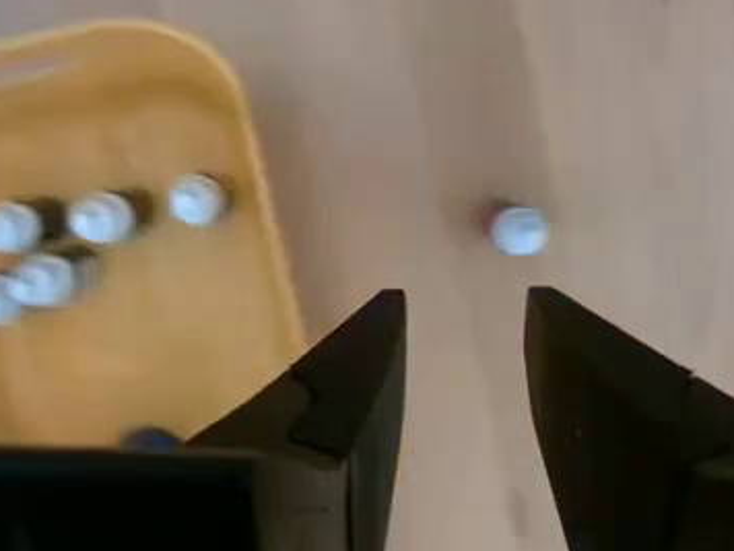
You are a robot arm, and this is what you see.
Question: Would telling the robot to swing its gripper leftward in the camera frame send it toward it or away from it, with respect to the white-capped bottle near 15,225?
A. toward it
B. away from it
Answer: A. toward it

Question: To push the white cap near 198,197 toward the white-capped bottle near 15,225, should I put my hand on the left or right side of the white cap near 198,197, as seen from the camera?
A. right
B. left
Answer: A. right

